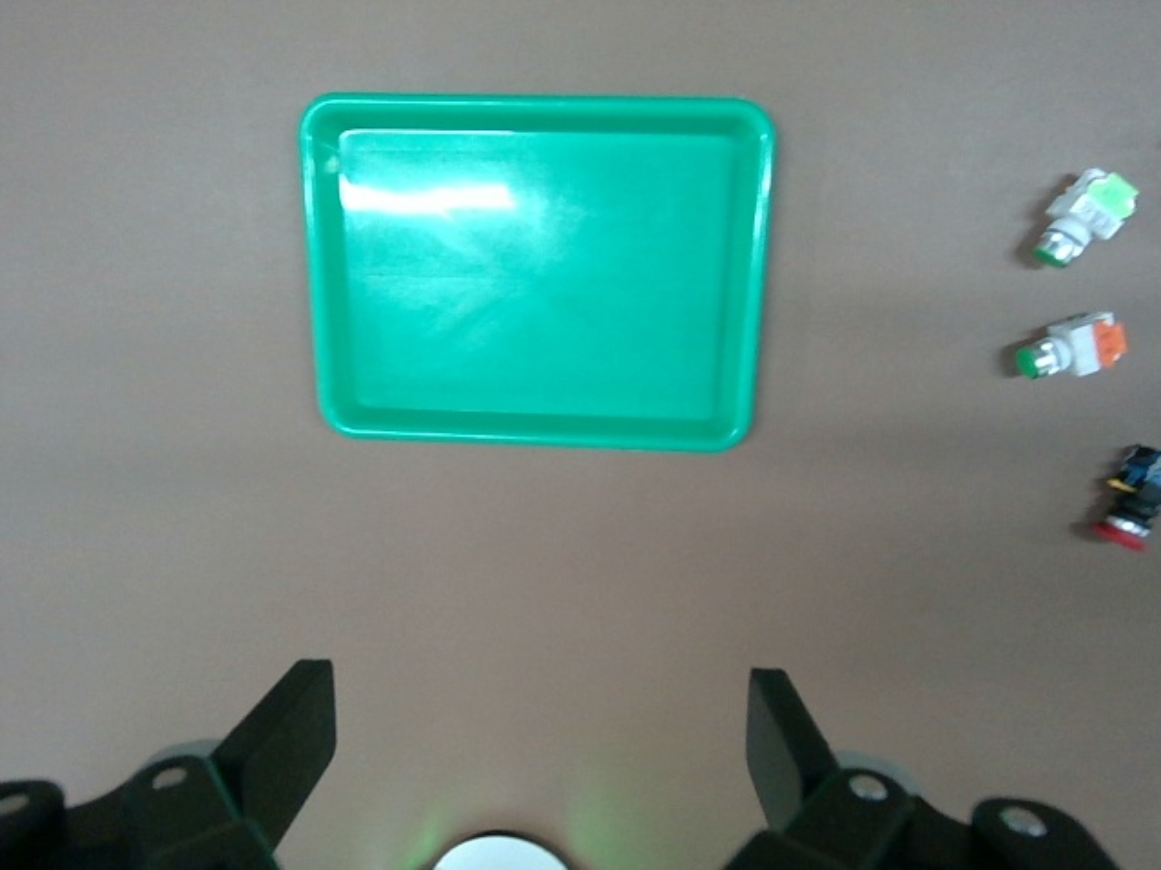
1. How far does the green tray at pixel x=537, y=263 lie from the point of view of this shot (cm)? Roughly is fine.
54
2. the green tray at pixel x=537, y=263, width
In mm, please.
335
